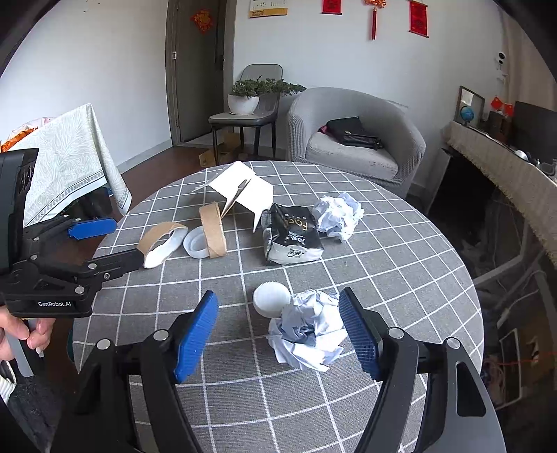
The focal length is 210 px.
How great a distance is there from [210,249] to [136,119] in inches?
87.24

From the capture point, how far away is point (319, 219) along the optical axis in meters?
0.225

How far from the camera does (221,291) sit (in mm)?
180

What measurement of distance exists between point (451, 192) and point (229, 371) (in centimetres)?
156.0

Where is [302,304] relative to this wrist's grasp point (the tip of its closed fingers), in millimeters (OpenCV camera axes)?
(15, 8, 3)

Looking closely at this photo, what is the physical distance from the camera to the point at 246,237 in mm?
234

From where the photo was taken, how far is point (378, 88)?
3.623 ft

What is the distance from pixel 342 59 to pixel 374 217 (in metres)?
1.468

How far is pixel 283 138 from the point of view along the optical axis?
1.604 meters

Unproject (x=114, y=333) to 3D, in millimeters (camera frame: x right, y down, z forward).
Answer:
(-143, 86, 132)

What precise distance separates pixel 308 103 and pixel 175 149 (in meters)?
1.688

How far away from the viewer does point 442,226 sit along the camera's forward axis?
46.12 inches

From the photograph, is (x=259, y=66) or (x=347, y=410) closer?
(x=347, y=410)

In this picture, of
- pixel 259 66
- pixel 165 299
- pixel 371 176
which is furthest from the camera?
pixel 259 66

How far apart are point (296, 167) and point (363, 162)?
70.2 centimetres

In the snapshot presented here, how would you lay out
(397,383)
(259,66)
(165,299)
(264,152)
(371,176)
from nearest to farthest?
(397,383) → (165,299) → (371,176) → (259,66) → (264,152)

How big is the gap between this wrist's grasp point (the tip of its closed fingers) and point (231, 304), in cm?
6.2

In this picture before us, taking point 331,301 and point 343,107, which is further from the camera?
point 343,107

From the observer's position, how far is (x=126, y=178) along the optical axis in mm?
1525

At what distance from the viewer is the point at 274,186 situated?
322 mm

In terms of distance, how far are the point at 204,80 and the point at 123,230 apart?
8.801 ft

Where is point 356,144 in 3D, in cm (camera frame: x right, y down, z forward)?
(42.7, -49.1, 103.8)

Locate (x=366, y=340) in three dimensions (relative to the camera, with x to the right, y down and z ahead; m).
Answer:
(0.036, 0.042, 0.073)

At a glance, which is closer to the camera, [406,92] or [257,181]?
[257,181]

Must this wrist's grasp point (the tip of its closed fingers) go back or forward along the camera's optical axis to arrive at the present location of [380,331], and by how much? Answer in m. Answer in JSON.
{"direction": "back", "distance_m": 0.056}

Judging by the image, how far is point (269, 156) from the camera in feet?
5.664

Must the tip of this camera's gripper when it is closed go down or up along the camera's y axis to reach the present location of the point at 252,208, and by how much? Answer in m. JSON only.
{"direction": "up", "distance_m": 0.064}
